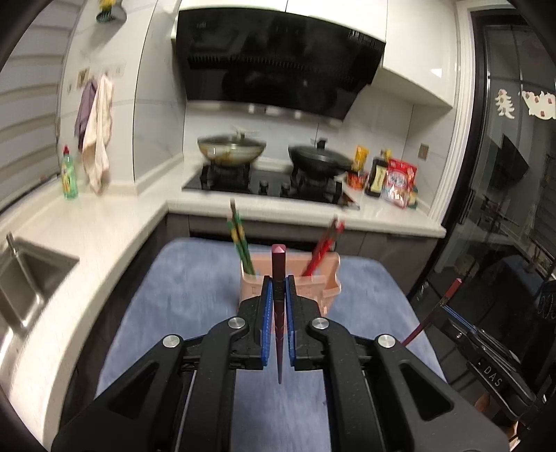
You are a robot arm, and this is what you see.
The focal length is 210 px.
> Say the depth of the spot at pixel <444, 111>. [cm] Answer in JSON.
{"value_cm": 82.1}
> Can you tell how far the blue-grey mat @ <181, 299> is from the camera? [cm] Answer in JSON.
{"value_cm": 40.7}
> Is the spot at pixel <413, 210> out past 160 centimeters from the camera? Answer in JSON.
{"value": false}
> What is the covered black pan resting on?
The covered black pan is resting on the stove.
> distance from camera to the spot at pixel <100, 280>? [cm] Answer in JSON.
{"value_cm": 31.7}
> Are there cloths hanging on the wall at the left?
Yes, cloths are hanging on the wall at the left.
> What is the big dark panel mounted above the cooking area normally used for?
It is a range hood, normally used to draw away smoke and steam from cooking.
